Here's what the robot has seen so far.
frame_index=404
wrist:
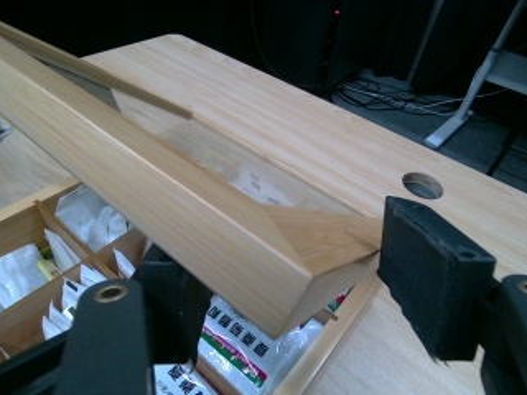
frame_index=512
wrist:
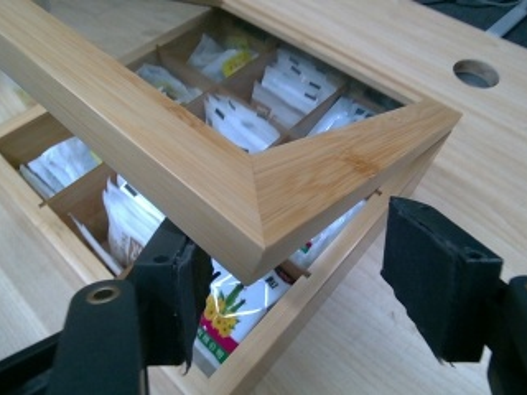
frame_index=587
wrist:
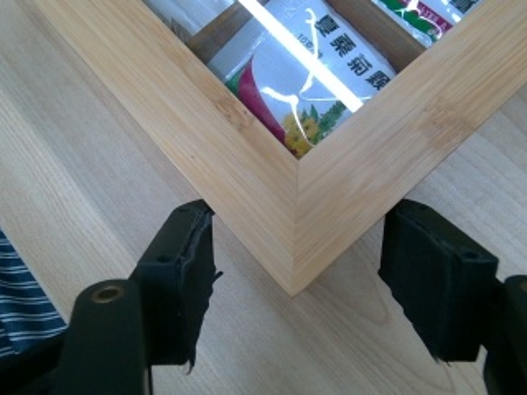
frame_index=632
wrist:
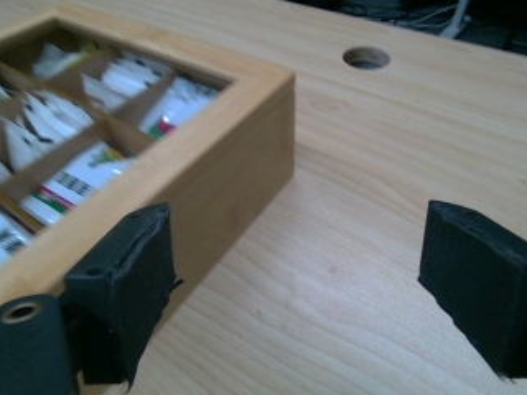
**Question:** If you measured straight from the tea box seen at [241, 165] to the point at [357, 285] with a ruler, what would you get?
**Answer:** About 10.0 cm.

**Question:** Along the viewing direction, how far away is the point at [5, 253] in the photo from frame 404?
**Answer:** About 24.3 cm.

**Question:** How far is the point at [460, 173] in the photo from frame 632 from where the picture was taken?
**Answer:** About 26.7 cm.

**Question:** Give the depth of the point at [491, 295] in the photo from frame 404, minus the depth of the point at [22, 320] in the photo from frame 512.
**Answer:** -17.5 cm.

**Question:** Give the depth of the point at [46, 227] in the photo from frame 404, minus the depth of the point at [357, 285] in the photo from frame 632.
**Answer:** 5.0 cm.

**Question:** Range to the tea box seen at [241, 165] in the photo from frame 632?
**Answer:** About 20.3 cm.

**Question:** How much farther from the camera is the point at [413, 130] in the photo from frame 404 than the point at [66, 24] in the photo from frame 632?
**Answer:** 155.4 cm.

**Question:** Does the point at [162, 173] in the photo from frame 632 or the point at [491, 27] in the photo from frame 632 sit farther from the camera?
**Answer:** The point at [491, 27] in the photo from frame 632.

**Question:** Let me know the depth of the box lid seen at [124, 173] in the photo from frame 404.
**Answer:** About 7.4 cm.

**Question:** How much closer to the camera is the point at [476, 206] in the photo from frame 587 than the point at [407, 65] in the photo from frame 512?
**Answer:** 22.9 cm.

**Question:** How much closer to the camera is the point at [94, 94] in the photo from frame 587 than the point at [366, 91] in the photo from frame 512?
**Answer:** 6.3 cm.

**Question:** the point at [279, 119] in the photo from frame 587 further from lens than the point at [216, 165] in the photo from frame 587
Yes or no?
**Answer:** Yes.

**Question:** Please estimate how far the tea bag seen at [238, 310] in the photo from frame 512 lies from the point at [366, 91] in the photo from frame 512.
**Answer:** About 18.2 cm.

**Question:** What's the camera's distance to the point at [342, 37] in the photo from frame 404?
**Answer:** About 179.2 cm.

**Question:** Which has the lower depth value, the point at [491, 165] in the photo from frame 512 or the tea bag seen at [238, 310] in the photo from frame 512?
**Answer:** The tea bag seen at [238, 310] in the photo from frame 512.

